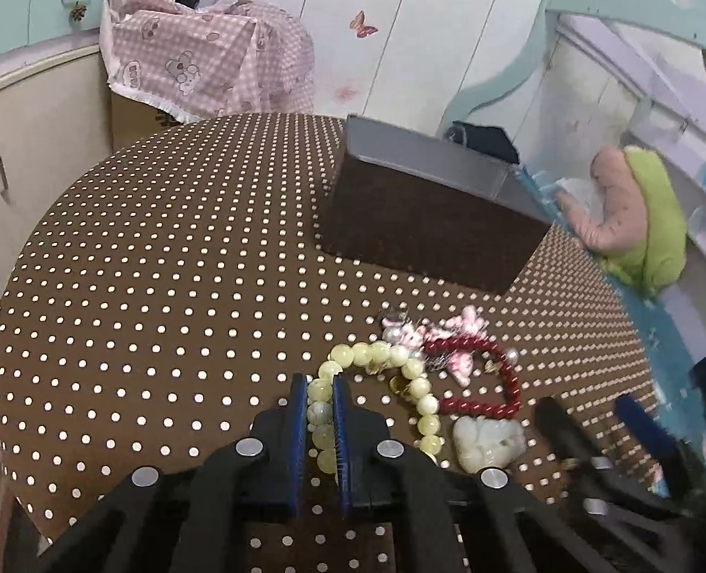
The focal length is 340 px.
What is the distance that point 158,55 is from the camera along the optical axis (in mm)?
618

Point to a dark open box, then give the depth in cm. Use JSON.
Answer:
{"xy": [430, 222], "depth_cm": 19.7}

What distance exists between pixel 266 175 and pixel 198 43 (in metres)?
0.678

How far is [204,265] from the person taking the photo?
0.179 metres

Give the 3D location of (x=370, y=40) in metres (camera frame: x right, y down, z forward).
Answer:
(0.104, -1.114, 1.237)

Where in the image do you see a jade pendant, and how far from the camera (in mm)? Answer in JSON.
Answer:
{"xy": [488, 443], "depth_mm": 140}

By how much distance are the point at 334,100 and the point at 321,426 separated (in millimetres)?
1618

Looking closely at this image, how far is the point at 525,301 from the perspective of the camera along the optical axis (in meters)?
0.246

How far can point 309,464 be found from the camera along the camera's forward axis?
120 mm

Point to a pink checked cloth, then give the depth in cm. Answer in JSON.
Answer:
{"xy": [206, 58], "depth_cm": 63.5}

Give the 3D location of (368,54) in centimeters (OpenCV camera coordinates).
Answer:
(9.2, -105.9, 128.7)

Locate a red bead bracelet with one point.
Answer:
(512, 380)

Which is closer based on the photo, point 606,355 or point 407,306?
point 407,306

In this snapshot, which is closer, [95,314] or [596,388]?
[95,314]

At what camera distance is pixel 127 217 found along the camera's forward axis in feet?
0.624

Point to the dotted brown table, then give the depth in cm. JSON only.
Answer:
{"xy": [157, 315], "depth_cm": 14.7}

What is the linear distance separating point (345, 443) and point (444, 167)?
21.6 centimetres

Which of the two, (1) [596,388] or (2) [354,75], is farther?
(2) [354,75]

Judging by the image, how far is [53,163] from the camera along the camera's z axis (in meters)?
0.545

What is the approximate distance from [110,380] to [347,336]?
11.8cm

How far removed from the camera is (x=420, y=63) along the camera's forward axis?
1.315 m

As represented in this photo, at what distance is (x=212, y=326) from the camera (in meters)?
0.153

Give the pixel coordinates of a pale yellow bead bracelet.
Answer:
(398, 356)
